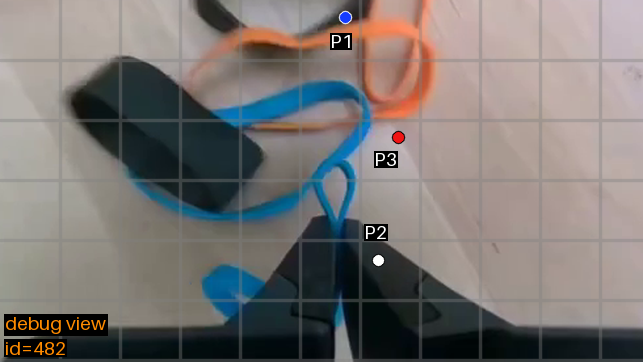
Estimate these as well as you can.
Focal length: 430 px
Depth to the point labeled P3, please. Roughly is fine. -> 14 cm
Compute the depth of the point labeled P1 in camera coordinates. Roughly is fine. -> 13 cm
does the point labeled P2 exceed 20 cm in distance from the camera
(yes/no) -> no
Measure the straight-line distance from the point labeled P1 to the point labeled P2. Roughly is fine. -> 8 cm
